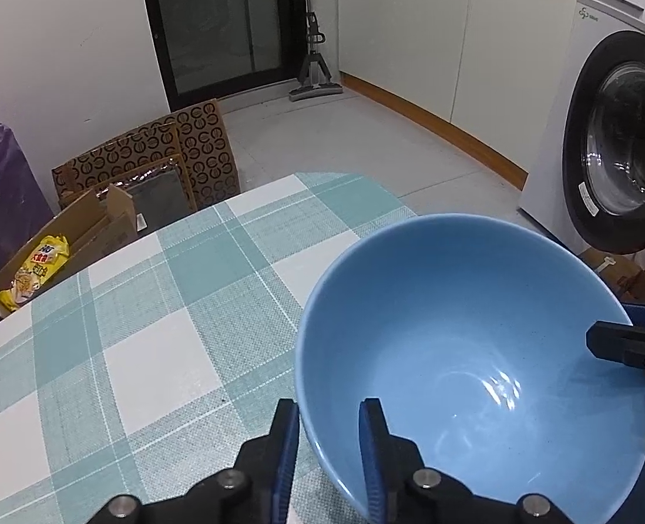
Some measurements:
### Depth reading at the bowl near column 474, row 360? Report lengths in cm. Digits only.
19.8

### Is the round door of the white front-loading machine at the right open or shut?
The round door is open.

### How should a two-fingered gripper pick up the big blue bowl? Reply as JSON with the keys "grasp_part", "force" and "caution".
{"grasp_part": "rim", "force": "gentle but firm", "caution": "keep it level and avoid letting the smooth surface slip"}

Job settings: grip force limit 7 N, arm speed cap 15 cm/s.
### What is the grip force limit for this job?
The grip force limit is 7 N.

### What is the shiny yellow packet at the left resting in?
The yellow packet is in an open cardboard box.

